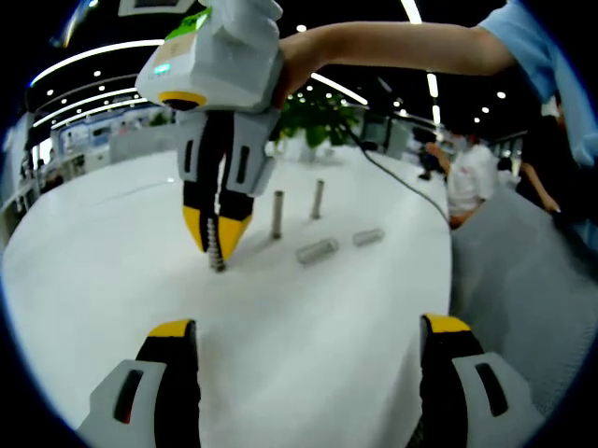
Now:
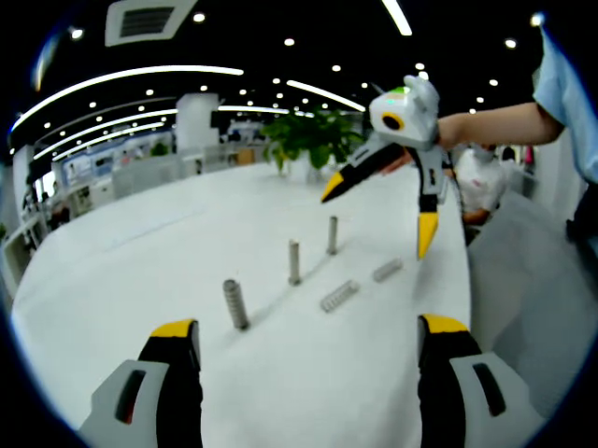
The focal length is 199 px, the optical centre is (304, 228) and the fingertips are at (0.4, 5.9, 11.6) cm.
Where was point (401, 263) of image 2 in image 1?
[382, 234]
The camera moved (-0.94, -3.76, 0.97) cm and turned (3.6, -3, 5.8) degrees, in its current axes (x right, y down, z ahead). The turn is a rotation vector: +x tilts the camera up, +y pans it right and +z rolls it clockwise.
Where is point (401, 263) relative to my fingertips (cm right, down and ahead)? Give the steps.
Same point in image 1: (382, 234)
Lens distortion: too large to triangulate
Depth by eye ≈ 25.5 cm
Right of the camera ≈ 13.7 cm
Down from the camera ≈ 5.0 cm
From the fingertips = (right, down, depth) − fingertips = (13.7, 5.0, 25.5) − (0.4, 5.9, 11.6) = (13.3, -0.9, 13.9) cm
Between the fingers? no
